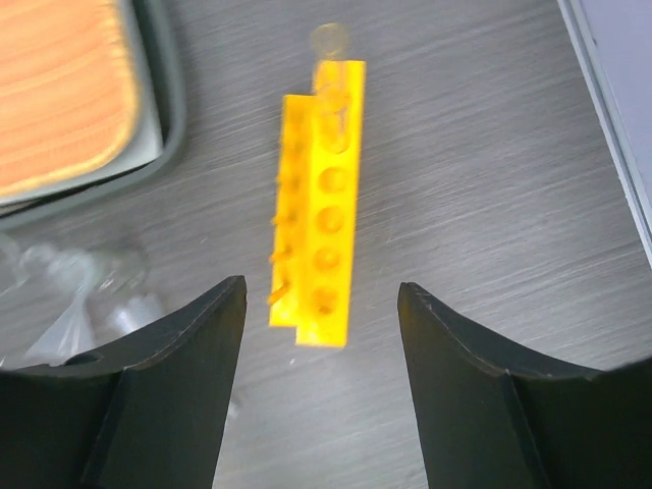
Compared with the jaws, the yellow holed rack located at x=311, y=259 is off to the left.
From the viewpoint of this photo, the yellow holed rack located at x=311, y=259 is 31.5 centimeters away.
